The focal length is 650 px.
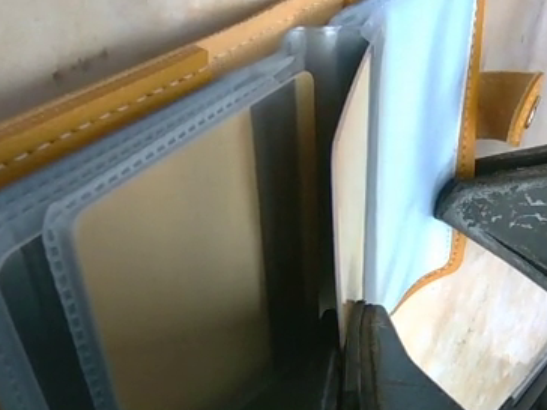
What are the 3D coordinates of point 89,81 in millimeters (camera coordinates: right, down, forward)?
(-24, -16, 91)

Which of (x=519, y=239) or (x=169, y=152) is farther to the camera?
(x=519, y=239)

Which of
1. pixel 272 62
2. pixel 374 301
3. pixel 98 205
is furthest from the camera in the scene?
pixel 374 301

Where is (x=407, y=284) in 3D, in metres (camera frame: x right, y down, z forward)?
(0.040, 0.024, 0.189)

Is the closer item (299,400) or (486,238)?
(299,400)

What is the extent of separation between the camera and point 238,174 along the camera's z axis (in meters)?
0.111

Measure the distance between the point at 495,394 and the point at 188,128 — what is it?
34.9 cm

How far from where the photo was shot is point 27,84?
0.276 ft

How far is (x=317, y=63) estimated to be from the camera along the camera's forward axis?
122 millimetres

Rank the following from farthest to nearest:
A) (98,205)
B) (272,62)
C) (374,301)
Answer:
(374,301) → (272,62) → (98,205)

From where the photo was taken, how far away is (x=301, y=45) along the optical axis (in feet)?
0.388

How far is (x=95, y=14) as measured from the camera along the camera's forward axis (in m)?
0.088

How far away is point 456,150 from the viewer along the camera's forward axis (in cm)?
18.4

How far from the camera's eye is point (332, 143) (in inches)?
5.05

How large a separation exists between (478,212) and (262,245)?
0.087 m

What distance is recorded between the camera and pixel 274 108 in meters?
0.114

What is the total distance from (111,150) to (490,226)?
0.130m

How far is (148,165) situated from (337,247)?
54 mm

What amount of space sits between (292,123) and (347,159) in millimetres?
17

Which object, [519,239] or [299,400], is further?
[519,239]

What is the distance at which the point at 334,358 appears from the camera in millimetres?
114

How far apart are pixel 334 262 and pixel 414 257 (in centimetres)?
5.6

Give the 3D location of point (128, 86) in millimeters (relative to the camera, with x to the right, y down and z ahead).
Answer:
(-19, -16, 91)
